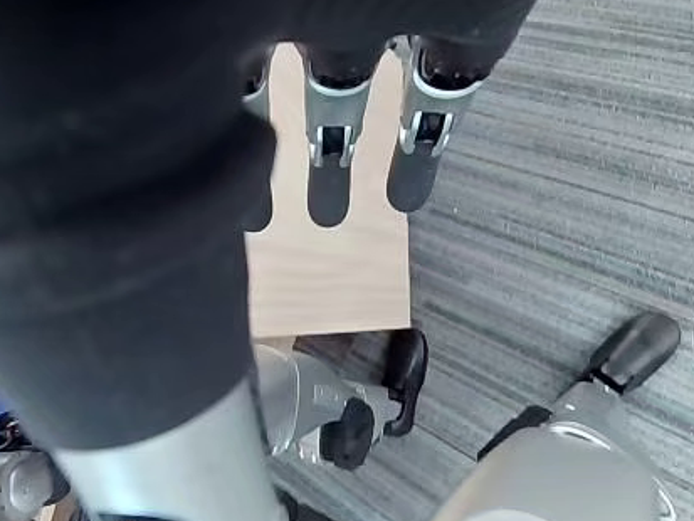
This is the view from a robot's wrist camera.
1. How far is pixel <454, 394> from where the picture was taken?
That's 81.5 centimeters.
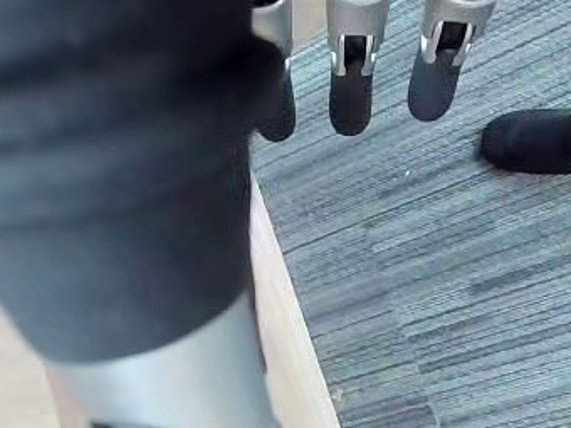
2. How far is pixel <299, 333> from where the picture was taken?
That's 63.1 centimeters.
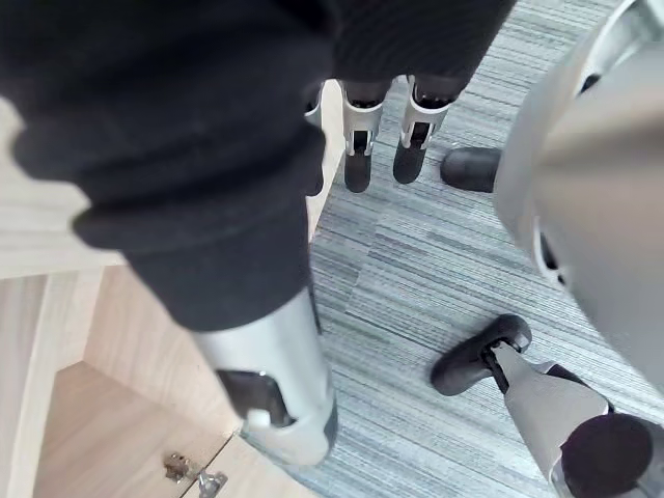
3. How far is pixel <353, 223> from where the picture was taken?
That's 58.9 centimeters.
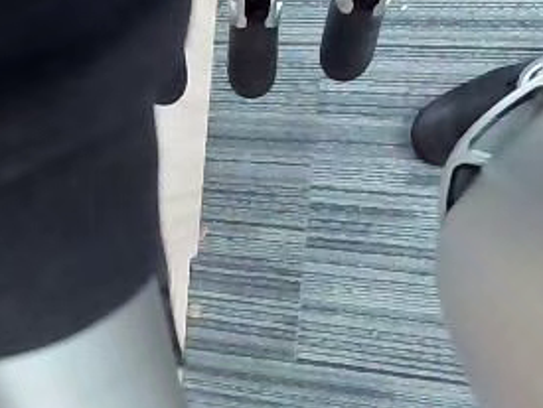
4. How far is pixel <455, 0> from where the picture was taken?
That's 57.8 centimeters.
